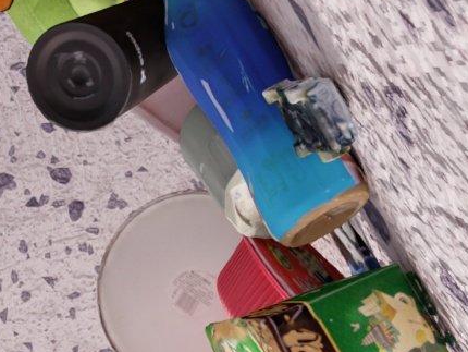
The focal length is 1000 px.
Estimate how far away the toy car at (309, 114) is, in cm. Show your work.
Endpoints: (284, 80), (331, 160)
Real size ~ 4.9 cm
Size in the image = sqrt((331 - 284)**2 + (160 - 80)**2) = 93 px
Depth = focal length * real size / size in the image = 1000 * 4.9 / 93 = 52.7 cm
